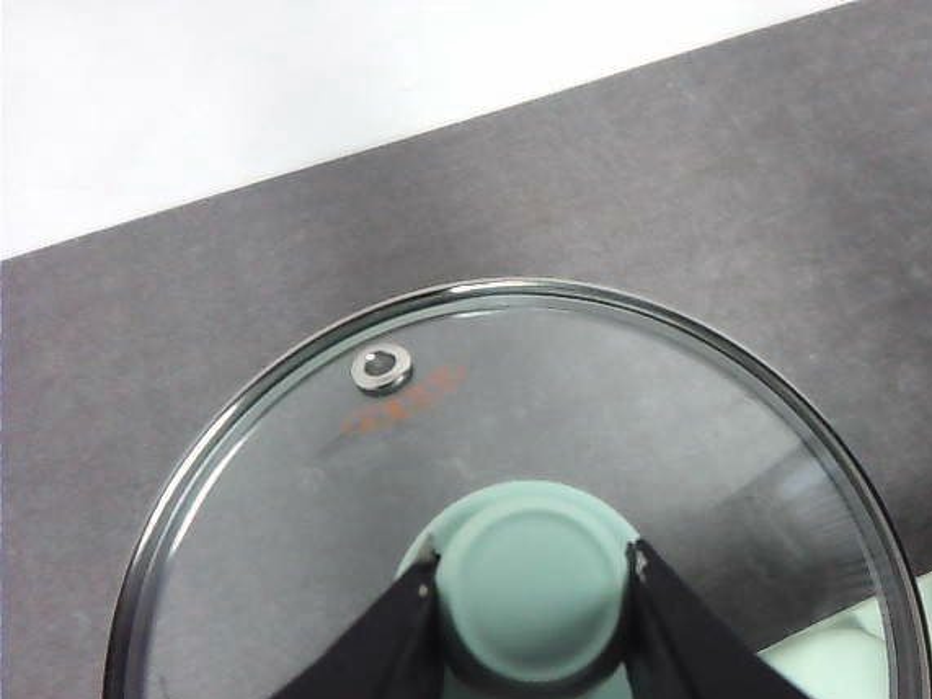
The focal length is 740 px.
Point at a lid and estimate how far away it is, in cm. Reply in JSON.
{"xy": [245, 588], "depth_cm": 16.1}
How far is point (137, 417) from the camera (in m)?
0.412
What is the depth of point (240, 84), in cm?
42.0
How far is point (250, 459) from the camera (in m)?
0.163
